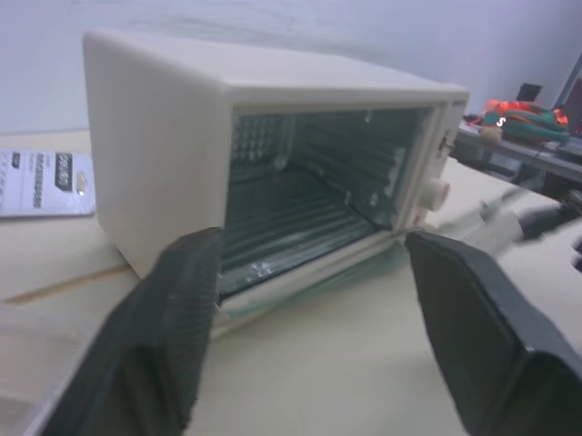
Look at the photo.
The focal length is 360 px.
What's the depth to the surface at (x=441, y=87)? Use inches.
About 10.5 inches.

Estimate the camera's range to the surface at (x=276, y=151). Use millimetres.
Maybe 438 millimetres.

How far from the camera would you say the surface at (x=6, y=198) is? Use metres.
About 0.360 metres.

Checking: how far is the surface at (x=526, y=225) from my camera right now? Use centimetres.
The camera is 29.1 centimetres from the surface at (x=526, y=225).

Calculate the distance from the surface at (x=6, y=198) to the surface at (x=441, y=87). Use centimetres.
Around 42.0 centimetres, point to point.

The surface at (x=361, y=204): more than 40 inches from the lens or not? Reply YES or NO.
NO.

